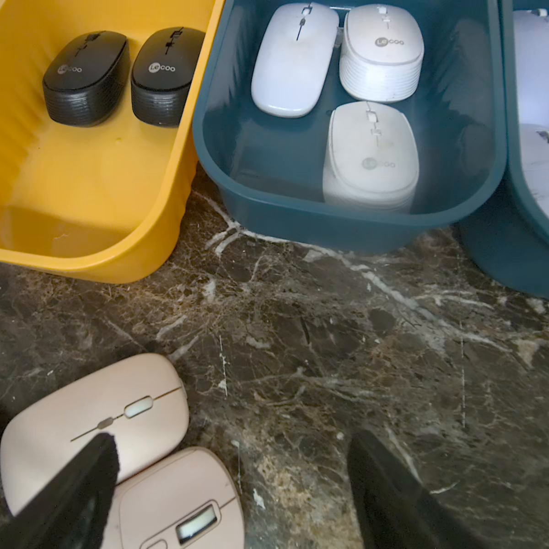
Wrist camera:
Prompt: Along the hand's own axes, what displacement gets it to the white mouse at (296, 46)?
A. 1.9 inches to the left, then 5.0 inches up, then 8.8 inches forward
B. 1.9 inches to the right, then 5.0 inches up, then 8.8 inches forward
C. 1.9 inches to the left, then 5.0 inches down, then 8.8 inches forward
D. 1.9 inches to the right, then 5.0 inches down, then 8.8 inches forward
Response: B

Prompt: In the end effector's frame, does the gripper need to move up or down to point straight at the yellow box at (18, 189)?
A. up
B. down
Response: A

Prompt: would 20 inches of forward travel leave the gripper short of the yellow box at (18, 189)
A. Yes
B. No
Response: B

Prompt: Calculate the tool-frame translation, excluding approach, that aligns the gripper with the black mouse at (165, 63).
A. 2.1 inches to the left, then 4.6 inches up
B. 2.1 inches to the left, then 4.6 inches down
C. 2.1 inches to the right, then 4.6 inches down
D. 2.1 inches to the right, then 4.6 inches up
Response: A

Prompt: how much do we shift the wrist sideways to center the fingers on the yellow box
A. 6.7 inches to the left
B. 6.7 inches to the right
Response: A

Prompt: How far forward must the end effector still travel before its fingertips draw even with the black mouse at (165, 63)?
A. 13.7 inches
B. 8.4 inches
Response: B

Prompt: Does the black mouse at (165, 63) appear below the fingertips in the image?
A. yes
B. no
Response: B

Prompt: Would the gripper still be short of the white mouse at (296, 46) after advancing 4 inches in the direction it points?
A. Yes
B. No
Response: A

